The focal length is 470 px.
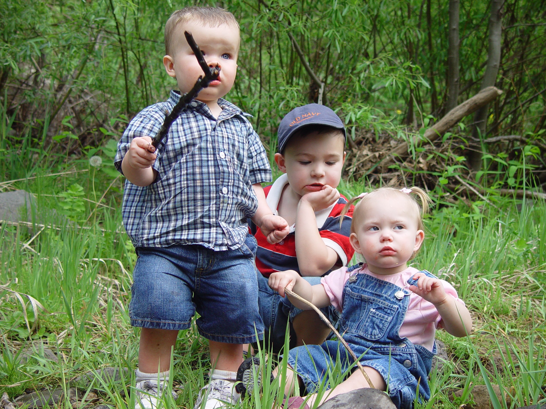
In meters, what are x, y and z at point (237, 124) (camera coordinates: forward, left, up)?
(1.79, 0.14, 0.30)

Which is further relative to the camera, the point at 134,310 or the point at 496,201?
the point at 496,201

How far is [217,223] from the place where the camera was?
162 cm

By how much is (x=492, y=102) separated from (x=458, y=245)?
230 centimetres

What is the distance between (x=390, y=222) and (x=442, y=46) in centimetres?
363

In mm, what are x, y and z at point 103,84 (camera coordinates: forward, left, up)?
(4230, 1523, 1087)

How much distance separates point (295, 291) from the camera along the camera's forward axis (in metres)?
1.60

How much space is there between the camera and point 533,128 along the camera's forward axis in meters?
5.09

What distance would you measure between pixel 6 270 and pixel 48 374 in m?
0.79

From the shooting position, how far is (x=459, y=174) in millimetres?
3941

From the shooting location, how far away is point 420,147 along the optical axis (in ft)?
11.9

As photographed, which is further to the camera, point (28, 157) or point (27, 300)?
point (28, 157)

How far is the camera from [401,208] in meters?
1.59

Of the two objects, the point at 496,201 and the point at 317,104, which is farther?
the point at 496,201

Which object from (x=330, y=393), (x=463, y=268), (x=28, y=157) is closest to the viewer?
(x=330, y=393)

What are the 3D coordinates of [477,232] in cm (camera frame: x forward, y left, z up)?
(292, -127, -18)

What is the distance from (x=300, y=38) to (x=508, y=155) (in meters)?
2.36

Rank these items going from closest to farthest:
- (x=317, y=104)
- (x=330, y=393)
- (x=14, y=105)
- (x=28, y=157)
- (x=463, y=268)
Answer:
(x=330, y=393) → (x=317, y=104) → (x=463, y=268) → (x=28, y=157) → (x=14, y=105)

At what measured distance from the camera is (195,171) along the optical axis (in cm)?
162

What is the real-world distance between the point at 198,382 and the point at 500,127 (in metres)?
4.54

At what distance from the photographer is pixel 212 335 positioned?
1645 mm

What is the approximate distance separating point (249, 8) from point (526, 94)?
3059 mm

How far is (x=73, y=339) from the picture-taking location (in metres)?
1.83
